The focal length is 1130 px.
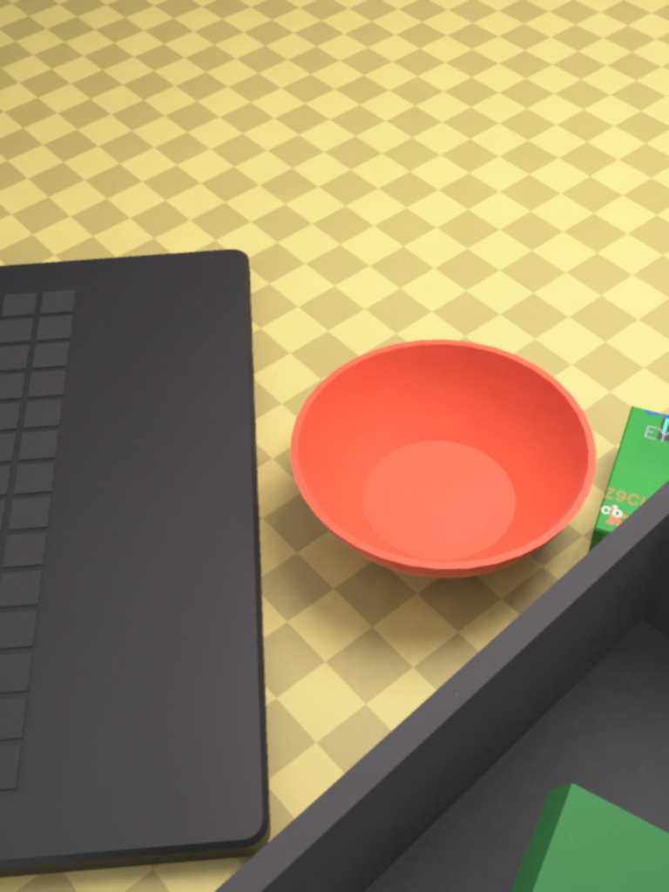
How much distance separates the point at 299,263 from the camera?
59.3cm

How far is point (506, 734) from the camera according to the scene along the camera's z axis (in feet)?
1.28

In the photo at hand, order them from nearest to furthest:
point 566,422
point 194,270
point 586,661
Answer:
point 586,661, point 566,422, point 194,270

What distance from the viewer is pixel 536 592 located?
45.3 cm

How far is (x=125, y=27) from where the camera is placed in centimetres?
76.2

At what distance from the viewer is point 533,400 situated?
0.48m

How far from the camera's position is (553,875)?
0.33m

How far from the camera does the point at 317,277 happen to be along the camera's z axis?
585 mm

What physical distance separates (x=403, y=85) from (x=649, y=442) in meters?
0.34

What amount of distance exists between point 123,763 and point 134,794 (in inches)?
0.49

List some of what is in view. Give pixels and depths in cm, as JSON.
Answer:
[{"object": "bowl", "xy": [442, 456], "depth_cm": 49.6}]

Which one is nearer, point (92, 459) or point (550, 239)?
point (92, 459)

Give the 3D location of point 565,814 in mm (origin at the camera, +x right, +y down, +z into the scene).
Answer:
(68, 108, 332)

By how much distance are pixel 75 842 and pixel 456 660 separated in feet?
0.50

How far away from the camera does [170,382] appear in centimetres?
52.1

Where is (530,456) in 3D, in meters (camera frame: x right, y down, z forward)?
(0.084, 0.005, 0.483)

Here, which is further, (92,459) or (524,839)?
(92,459)

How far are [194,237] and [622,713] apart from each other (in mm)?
340
